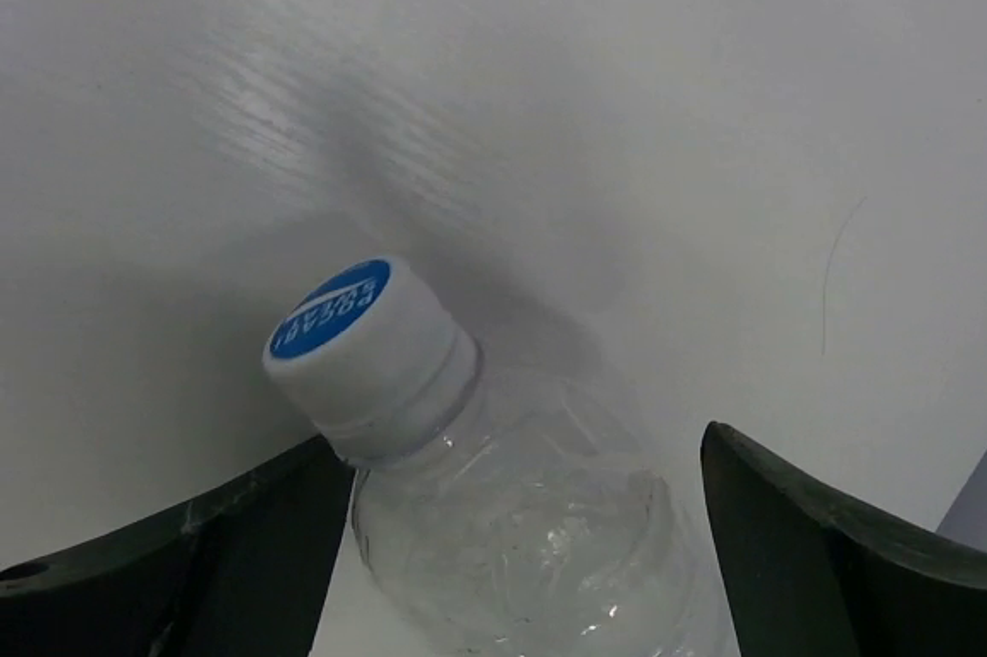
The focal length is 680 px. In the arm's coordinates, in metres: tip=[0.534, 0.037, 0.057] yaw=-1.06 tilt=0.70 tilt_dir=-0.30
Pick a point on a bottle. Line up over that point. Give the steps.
Bottle: pixel (543, 473)
Spot straight below the gripper: (487, 402)
Offset right in the picture ≈ 0.012 m
Offset up in the picture ≈ -0.023 m
Picture right, in the arm's axes = (cos(yaw), sin(yaw)) = (cos(-1.06), sin(-1.06)) = (0.489, -0.872)
Picture up, in the arm's axes = (-sin(yaw), cos(yaw)) = (0.872, 0.489)
Move = offset right * picture right + offset up * picture up = 0.012 * (0.489, -0.872) + (-0.023) * (0.872, 0.489) = (-0.014, -0.022) m
Goal = tip + move = (0.534, 0.037) + (-0.014, -0.022) = (0.520, 0.015) m
Distance to move = sqrt((-0.014)^2 + (-0.022)^2) = 0.026 m
Lined up already (within 0.02 m)? 0.026 >= 0.02, so no
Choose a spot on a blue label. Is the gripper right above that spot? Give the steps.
Blue label: pixel (347, 294)
Spot straight below the gripper: (487, 402)
Offset right in the picture ≈ -0.036 m
Offset up in the picture ≈ 0.041 m
Picture right, in the arm's axes = (cos(yaw), sin(yaw)) = (cos(-1.06), sin(-1.06)) = (0.489, -0.872)
Picture up, in the arm's axes = (-sin(yaw), cos(yaw)) = (0.872, 0.489)
Move = offset right * picture right + offset up * picture up = -0.036 * (0.489, -0.872) + 0.041 * (0.872, 0.489) = (0.018, 0.051) m
Goal = tip + move = (0.534, 0.037) + (0.018, 0.051) = (0.552, 0.088) m
Distance to move = sqrt(0.018^2 + 0.051^2) = 0.054 m
Lined up (within 0.02 m)? 0.054 >= 0.02, so no
